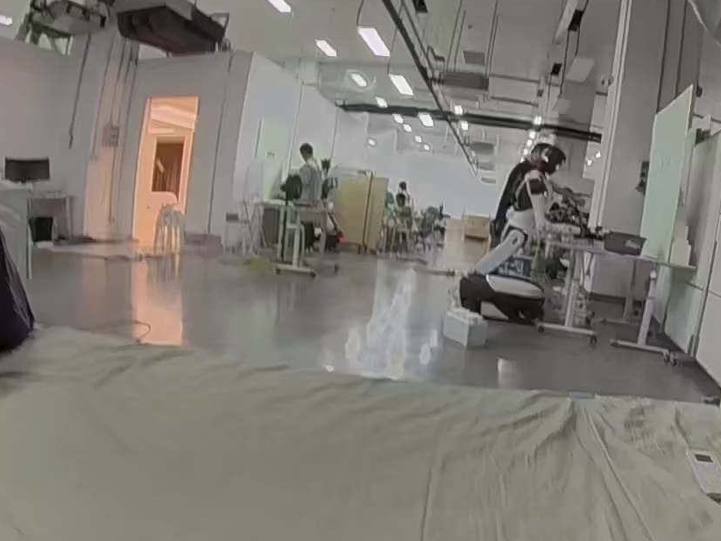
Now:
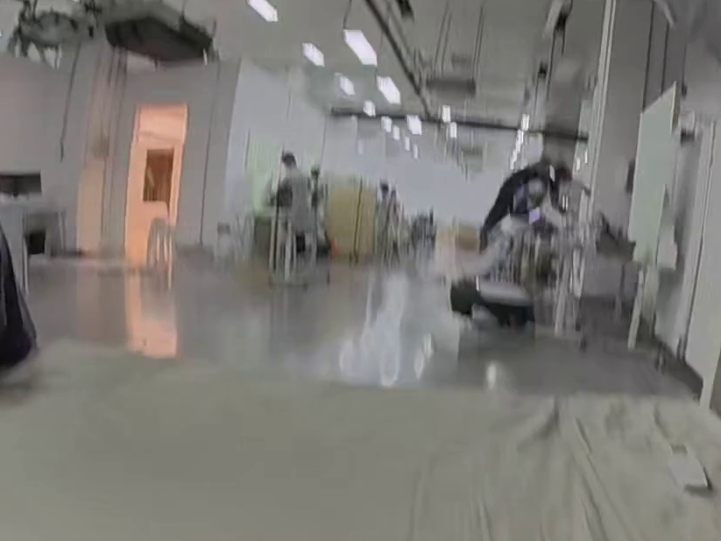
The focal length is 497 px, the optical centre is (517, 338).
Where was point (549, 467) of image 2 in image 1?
[568, 472]
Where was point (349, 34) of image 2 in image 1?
[362, 28]
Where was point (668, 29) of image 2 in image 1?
[692, 28]
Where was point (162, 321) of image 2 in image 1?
[168, 307]
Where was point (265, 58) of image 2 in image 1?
[277, 51]
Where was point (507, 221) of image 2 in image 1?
[514, 216]
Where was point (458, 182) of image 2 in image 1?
[468, 177]
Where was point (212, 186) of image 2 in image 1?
[222, 176]
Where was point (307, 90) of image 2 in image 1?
[319, 83]
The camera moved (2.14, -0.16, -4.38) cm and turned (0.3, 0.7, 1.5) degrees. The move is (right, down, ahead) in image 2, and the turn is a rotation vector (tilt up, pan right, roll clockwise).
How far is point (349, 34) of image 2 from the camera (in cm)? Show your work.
Match in image 1: (362, 28)
Lens distortion: too large to triangulate
Estimated depth ≈ 631.9 cm
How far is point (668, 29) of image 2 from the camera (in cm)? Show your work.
Match in image 1: (692, 28)
Lens distortion: too large to triangulate
Estimated depth ≈ 547.4 cm
